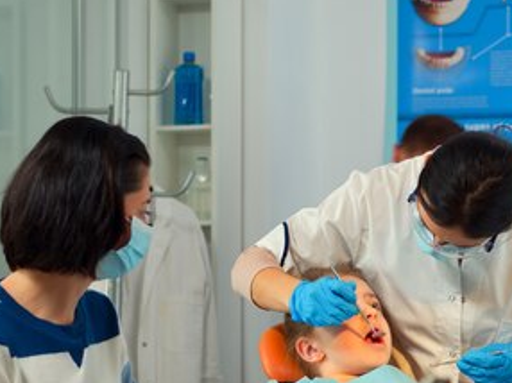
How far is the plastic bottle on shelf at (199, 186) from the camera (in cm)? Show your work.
Endpoints: (203, 155), (203, 225)
True size ≈ 21.2 cm
Size in pixels = 225 - 155 = 70 px
Focal length ≈ 1250 px
Distance from the camera = focal length × true size / size in pixels = 1250 × 21.2 / 70 = 378.6 cm
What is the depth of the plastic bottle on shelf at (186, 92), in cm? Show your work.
Endpoints: (189, 50), (188, 125)
True size ≈ 22.6 cm
Size in pixels = √((189 - 188)² + (125 - 50)²) = 75 px
Distance from the camera = focal length × true size / size in pixels = 1250 × 22.6 / 75 = 376.7 cm
